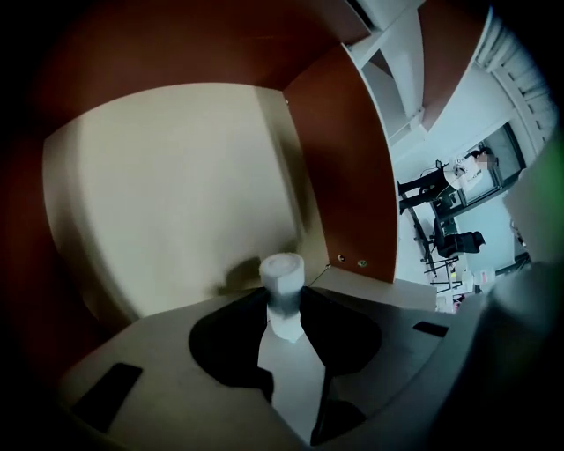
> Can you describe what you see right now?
My gripper is holding a small white cylindrical object in front of a reddish-brown compartment with a pale panel, and a person and office furniture appear sideways in the background on the right.
> Could you figure out which of the point at x=347, y=167 and point x=186, y=269 is farther away? Format: JSON
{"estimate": "point at x=347, y=167"}
> Who's farther from the camera here, point x=256, y=247 or point x=221, y=220? Format: JSON
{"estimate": "point x=256, y=247"}
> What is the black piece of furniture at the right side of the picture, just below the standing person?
A black office chair.
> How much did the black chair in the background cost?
I can't tell its price from the picture.
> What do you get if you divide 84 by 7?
84 divided by 7 is 12.
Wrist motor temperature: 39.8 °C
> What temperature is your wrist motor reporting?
39.8 °C
> Which is the more faraway one, point x=368, y=222 or point x=204, y=139? Format: JSON
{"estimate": "point x=368, y=222"}
